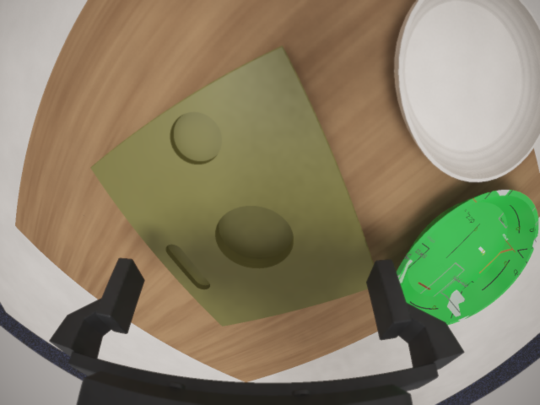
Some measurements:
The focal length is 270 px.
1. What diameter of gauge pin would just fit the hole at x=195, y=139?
22 millimetres
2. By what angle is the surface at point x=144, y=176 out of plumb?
90°
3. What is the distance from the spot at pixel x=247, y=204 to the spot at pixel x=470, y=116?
113 millimetres
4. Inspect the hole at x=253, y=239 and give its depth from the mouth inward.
7 millimetres
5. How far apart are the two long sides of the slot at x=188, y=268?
10 millimetres
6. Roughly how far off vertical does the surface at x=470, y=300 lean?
40°
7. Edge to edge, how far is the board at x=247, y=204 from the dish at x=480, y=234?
7 millimetres
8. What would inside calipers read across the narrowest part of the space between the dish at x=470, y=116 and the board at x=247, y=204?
32 millimetres
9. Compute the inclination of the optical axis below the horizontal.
60°
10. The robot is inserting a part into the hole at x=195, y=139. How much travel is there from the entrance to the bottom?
4 millimetres
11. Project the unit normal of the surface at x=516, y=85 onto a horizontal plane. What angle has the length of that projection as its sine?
1°
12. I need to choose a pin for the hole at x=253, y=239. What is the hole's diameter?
38 millimetres
